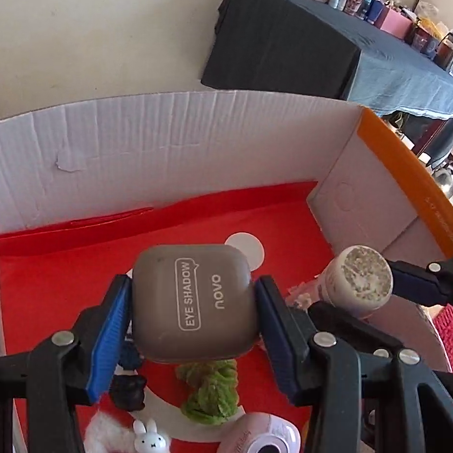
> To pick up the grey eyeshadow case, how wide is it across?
4.6 centimeters
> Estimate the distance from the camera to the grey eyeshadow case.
10.6 centimeters
